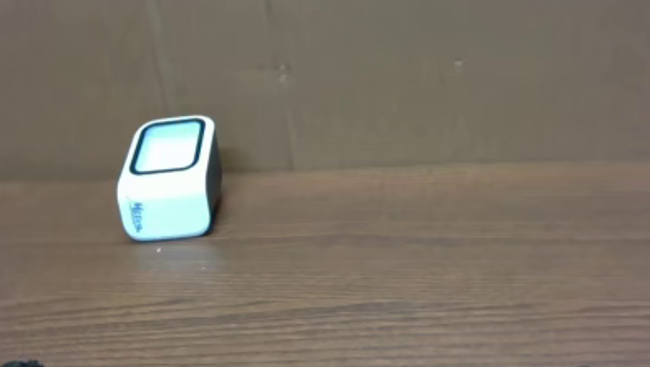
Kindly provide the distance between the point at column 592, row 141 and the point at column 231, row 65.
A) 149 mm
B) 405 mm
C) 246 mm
B)
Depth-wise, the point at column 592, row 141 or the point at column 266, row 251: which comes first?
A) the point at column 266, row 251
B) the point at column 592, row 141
A)
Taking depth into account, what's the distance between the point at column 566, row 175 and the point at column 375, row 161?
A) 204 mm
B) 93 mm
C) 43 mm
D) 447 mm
A)
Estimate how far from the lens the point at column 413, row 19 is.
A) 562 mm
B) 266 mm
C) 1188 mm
A)
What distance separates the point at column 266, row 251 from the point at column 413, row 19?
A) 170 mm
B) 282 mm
B)
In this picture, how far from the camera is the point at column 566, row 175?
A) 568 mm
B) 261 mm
A)
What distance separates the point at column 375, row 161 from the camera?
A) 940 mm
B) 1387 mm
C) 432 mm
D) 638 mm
D)
